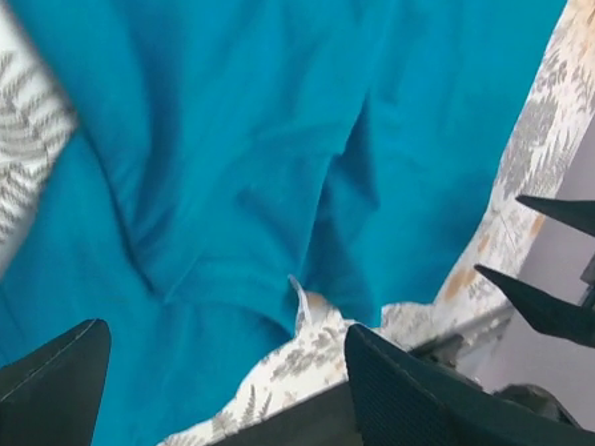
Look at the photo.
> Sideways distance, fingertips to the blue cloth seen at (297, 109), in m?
0.030 m to the right
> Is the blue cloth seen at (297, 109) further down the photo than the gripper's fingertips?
no
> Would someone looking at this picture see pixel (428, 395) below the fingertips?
yes
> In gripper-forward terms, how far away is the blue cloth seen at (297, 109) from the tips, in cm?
10.4 cm
